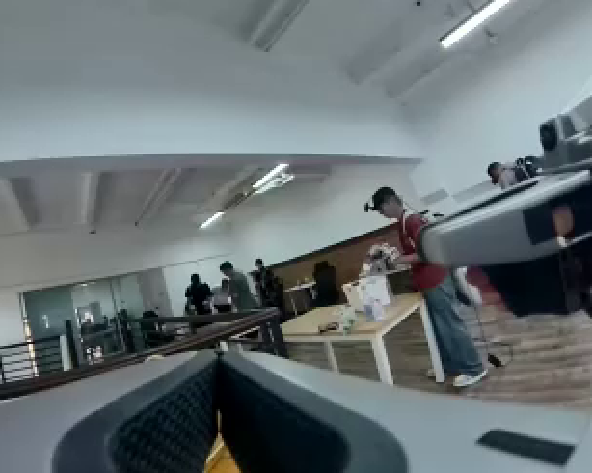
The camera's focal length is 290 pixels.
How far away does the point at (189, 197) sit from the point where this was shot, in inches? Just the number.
229.7

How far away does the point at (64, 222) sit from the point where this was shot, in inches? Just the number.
187.9

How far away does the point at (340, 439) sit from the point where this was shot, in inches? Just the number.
2.6

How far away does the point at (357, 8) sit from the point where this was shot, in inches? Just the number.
107.1

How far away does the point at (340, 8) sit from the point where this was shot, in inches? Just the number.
104.2

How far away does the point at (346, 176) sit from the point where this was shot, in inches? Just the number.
213.5

